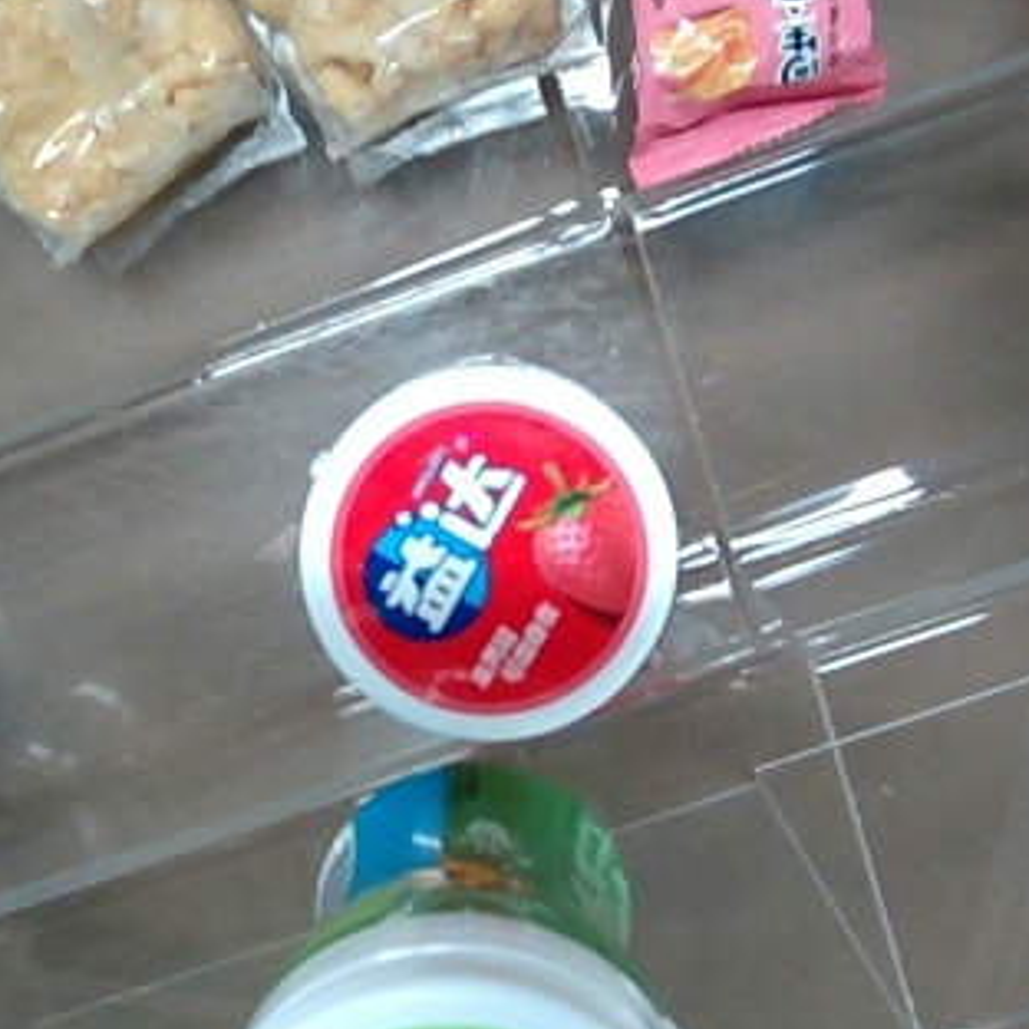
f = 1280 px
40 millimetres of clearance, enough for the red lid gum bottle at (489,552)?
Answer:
no
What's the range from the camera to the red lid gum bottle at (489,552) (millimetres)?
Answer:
~181 millimetres
